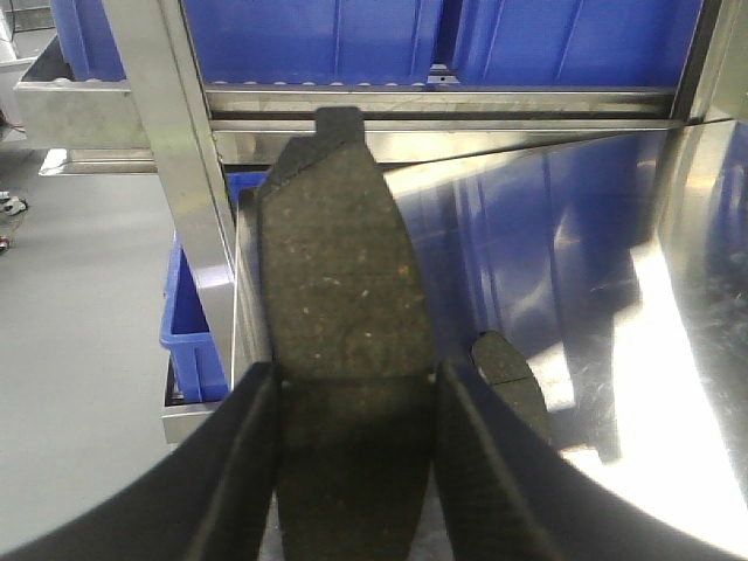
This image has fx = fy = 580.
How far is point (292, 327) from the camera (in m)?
0.109
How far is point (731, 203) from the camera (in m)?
0.585
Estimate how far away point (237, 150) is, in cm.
63.1
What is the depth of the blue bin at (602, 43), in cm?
68.4
